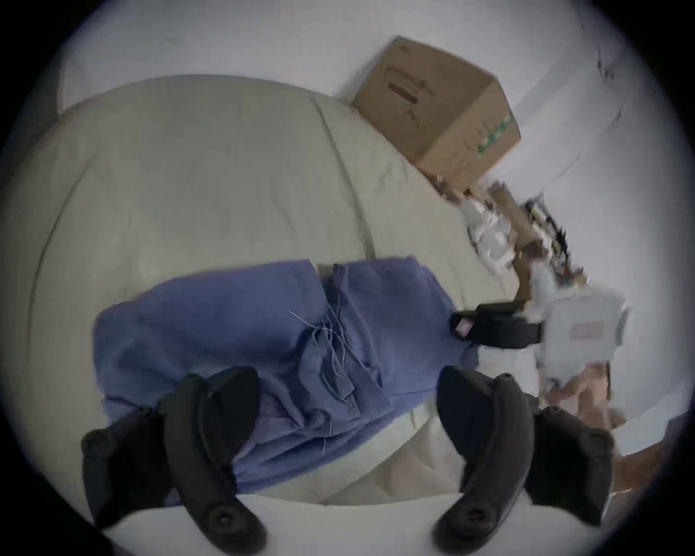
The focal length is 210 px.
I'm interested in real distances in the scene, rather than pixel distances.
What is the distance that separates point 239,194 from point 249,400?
0.238 metres

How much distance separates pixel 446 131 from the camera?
1.803 ft

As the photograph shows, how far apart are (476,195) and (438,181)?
0.455 metres

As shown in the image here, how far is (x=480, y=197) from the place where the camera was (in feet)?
3.417

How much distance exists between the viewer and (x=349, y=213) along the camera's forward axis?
313 mm

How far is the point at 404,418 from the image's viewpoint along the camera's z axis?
193 mm

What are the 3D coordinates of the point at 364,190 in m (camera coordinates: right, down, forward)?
(0.032, -0.171, 0.375)

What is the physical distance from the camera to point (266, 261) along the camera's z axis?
206 mm

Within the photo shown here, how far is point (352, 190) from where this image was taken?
35.3 cm

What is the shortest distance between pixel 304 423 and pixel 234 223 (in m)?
0.210

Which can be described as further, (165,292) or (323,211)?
(323,211)

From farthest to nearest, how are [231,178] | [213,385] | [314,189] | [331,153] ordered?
[331,153] → [314,189] → [231,178] → [213,385]

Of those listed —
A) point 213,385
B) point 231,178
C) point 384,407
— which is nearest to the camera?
point 213,385

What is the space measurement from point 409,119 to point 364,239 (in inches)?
27.81

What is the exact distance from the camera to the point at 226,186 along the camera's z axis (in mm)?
219

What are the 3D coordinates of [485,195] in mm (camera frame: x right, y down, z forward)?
(962, -585, 1161)

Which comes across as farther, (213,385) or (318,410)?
(318,410)

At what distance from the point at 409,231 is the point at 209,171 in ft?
1.190

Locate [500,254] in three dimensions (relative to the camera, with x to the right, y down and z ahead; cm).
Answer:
(55.4, -9.0, 61.4)

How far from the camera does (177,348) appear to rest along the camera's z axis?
115mm

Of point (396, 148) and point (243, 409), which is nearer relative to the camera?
point (243, 409)

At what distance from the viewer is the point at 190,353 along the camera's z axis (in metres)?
0.120

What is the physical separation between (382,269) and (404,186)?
1.124 ft
